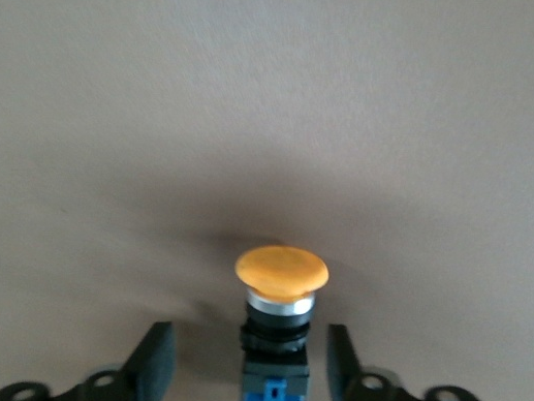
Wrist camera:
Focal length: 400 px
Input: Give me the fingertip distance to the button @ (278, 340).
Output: Approx. 1.2 cm.
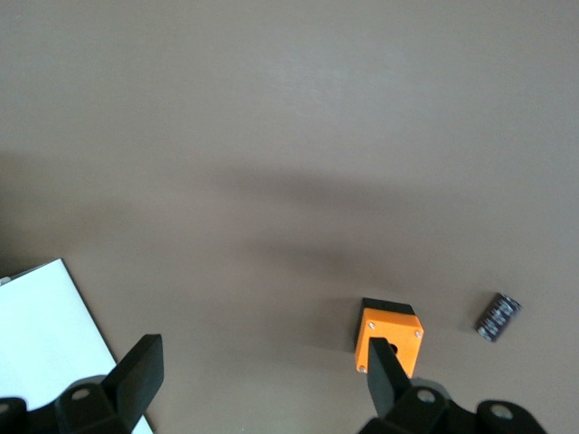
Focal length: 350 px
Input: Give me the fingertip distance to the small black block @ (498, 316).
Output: Approx. 42.2 cm.
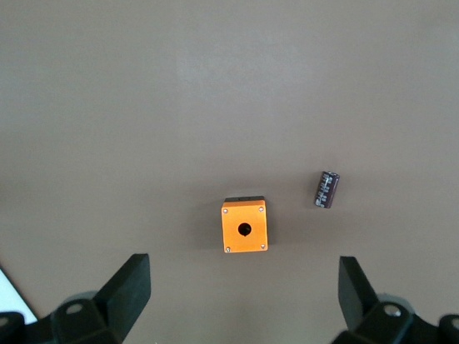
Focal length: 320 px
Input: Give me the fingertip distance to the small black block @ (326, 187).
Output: Approx. 41.5 cm.
